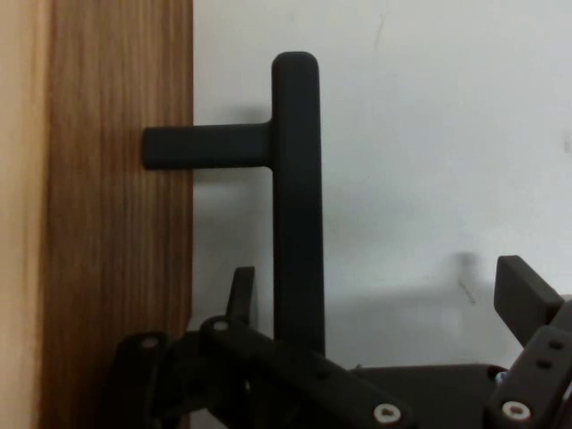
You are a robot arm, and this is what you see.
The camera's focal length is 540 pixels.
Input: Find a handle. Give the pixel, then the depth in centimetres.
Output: (x=295, y=196), 16 cm
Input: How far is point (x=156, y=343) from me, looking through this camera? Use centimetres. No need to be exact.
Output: 13 cm
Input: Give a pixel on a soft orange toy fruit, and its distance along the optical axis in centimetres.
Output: Soft orange toy fruit not visible
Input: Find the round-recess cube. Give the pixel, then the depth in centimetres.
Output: No round-recess cube visible
